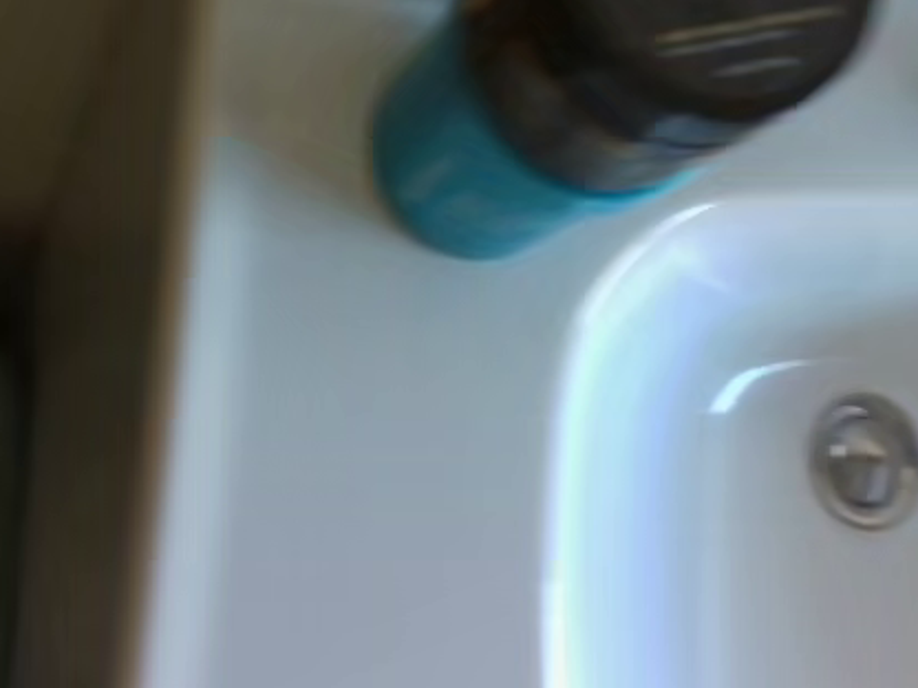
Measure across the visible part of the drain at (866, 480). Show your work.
True size ≈ 5.1 cm
Edge pixels: (866, 395), (866, 528)
Apparent size = 528 − 395 = 133 px
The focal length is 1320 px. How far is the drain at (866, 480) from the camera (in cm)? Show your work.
Depth = focal length × true size ÷ apparent size = 1320 × 5.1 ÷ 133 = 50.6 cm
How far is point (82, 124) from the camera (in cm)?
60.6
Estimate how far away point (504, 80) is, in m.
0.250
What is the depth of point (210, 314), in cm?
30.1
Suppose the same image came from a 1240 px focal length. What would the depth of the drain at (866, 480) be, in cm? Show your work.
Depth = focal length × true size ÷ apparent size = 1240 × 5.1 ÷ 133 = 47.5 cm
